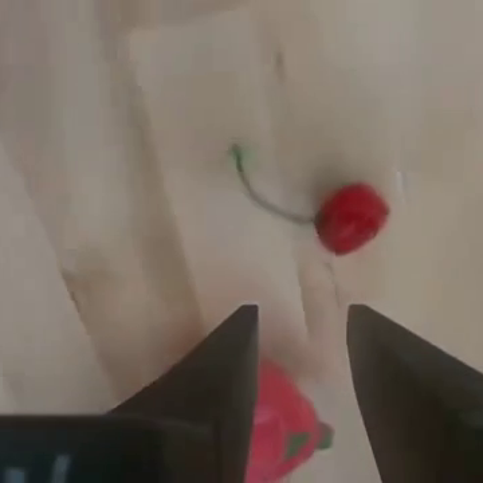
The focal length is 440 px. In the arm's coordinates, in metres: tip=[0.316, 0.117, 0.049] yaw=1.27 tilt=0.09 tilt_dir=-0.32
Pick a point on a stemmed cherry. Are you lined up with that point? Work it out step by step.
Stemmed cherry: pixel (352, 218)
Going straight down, the gripper lands at: (297, 223)
Gap right in the picture ≈ 0.017 m
Gap up in the picture ≈ 0.008 m
Picture right, in the arm's axes = (cos(yaw), sin(yaw)) = (cos(1.27), sin(1.27)) = (0.296, 0.955)
Picture up, in the arm's axes = (-sin(yaw), cos(yaw)) = (-0.955, 0.296)
Move = gap right · picture right + gap up · picture up = 0.017 · (0.296, 0.955) + 0.008 · (-0.955, 0.296) = (-0.003, 0.019) m
Target = tip + move = (0.316, 0.117) + (-0.003, 0.019) = (0.313, 0.136) m
Distance to move = √((-0.003)² + 0.019²) = 0.019 m
Lined up (within 0.02 m)? 0.019 < 0.02, so yes
